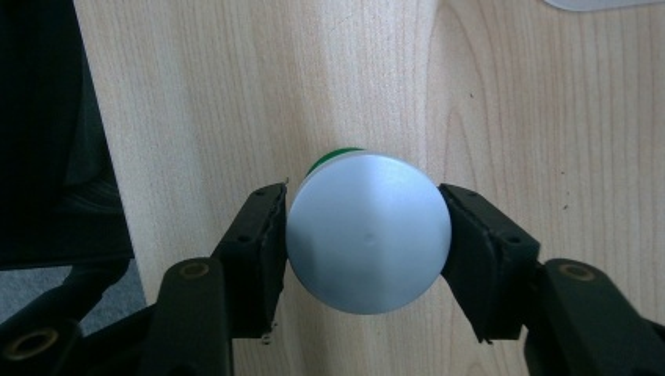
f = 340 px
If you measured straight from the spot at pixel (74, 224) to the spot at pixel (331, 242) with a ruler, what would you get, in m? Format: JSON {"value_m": 0.267}
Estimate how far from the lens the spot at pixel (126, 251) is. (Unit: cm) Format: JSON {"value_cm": 29.1}
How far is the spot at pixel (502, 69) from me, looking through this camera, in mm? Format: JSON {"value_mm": 129}
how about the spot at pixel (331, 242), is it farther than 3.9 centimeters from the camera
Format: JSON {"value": true}
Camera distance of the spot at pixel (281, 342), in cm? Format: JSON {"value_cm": 14.4}
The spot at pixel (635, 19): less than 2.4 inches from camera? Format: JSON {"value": false}
